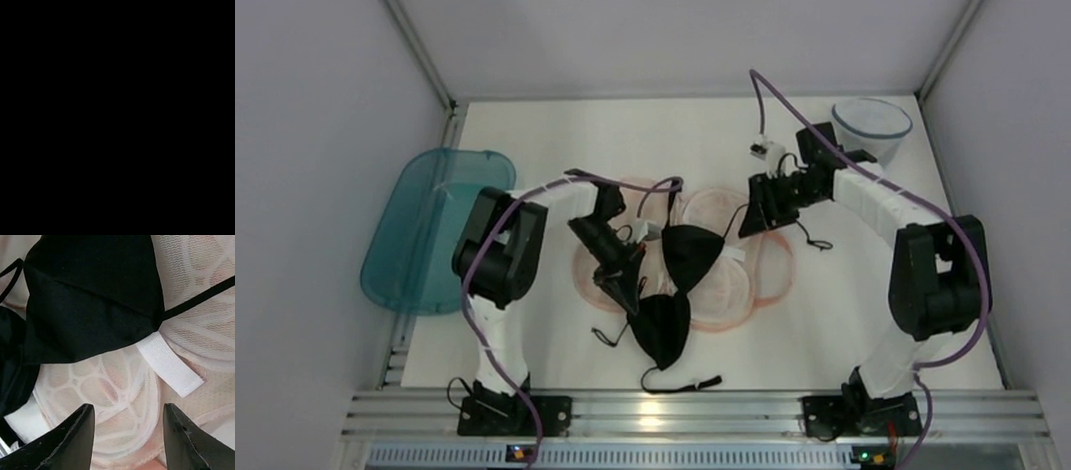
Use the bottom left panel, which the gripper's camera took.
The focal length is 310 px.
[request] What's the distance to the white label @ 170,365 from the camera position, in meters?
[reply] 0.206
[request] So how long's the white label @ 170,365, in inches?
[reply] 1.9
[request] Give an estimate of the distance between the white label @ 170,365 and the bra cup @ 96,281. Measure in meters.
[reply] 0.073
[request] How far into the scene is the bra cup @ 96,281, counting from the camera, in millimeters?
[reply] 197
